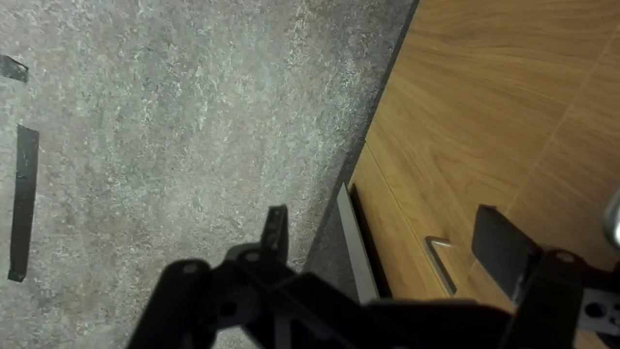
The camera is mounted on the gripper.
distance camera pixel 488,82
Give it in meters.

Somewhere near 0.376 meters.

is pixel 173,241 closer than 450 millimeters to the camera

No

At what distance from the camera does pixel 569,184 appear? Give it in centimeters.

Depth: 24.4 centimeters.

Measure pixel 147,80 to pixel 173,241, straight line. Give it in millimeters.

Just about 457 millimeters.

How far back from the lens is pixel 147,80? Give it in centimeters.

The camera is 83.8 centimeters from pixel 147,80.

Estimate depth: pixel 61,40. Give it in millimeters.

It's about 796 millimeters away.

